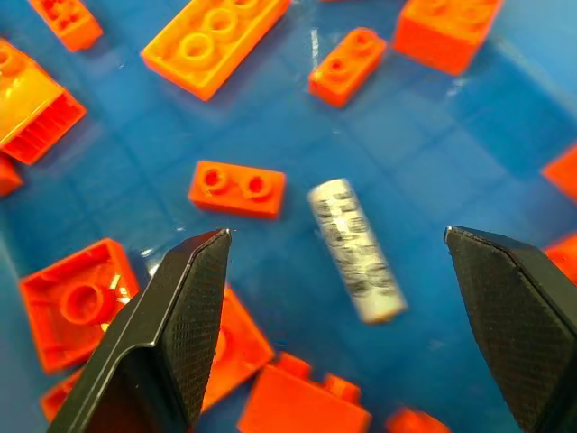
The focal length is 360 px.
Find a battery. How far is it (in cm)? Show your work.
Pixel: (354, 248)
Endpoints: (334, 261), (376, 242)
Size in the image = sqrt((376 - 334)**2 + (261 - 242)**2) = 46 px
True size ~ 1.6 cm
Depth = focal length * true size / size in the image = 360 * 1.6 / 46 = 12.5 cm
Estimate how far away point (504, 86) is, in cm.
15.5
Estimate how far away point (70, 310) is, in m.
0.114
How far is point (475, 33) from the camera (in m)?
0.139
